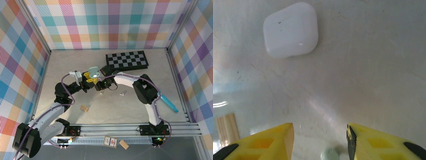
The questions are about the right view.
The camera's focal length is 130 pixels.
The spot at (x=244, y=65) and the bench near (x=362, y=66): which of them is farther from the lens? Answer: the spot at (x=244, y=65)
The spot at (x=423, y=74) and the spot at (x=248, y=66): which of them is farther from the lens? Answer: the spot at (x=248, y=66)
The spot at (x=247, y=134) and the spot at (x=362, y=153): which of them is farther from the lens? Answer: the spot at (x=247, y=134)
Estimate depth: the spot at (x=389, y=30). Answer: 0.094 meters
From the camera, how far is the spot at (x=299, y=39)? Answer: 0.114 meters
